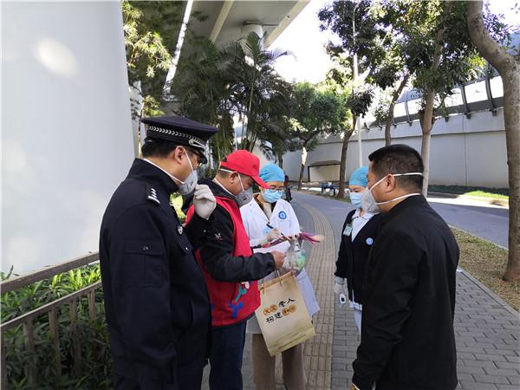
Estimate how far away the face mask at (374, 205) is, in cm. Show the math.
Edges: (361, 203), (422, 175)
Physical size ≈ 24.7 cm
Apparent size = sqrt((422 - 361)^2 + (203 - 175)^2) = 67 px
Focal length ≈ 410 px
Depth = focal length * physical size / apparent size = 410 * 24.7 / 67 = 151.1 cm
